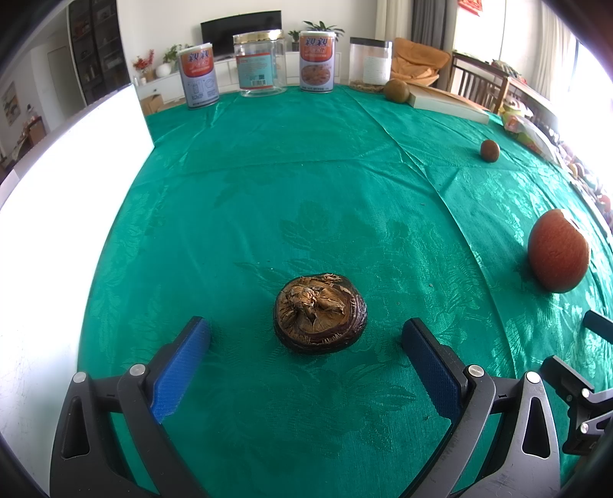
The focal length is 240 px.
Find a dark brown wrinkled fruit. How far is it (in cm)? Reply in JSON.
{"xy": [320, 313], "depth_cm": 9.2}
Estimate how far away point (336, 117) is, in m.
0.269
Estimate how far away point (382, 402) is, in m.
0.089
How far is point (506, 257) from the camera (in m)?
0.136
